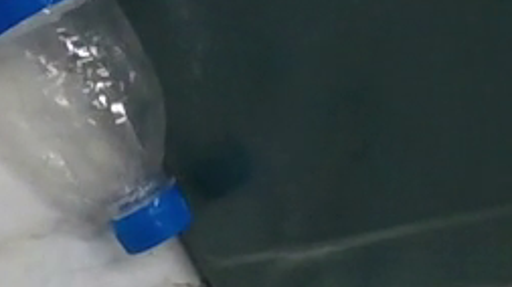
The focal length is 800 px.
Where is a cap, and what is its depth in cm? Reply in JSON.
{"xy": [162, 215], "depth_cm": 30.1}
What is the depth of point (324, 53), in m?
0.260
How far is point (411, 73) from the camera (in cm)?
24.4
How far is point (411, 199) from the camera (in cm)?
26.6
